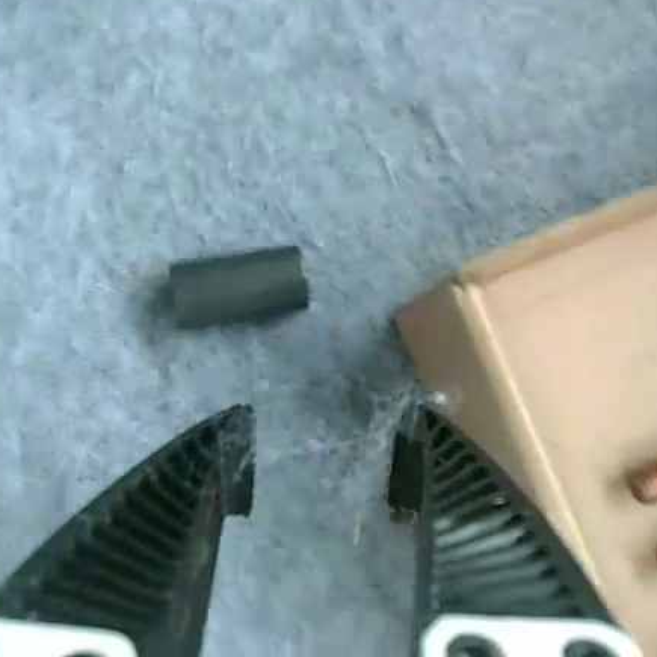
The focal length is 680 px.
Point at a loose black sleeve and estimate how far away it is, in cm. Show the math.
Position in the image: (239, 284)
Edge pixels: (226, 254), (236, 323)
Size in pixels = √((236 - 226)² + (323 - 254)²) = 70 px
Actual size ≈ 1.8 cm
Distance from the camera = focal length × actual size / size in pixels = 680 × 1.8 / 70 = 17.5 cm
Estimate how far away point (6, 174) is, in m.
0.181
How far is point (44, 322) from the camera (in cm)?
17.6
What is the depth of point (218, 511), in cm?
10.6
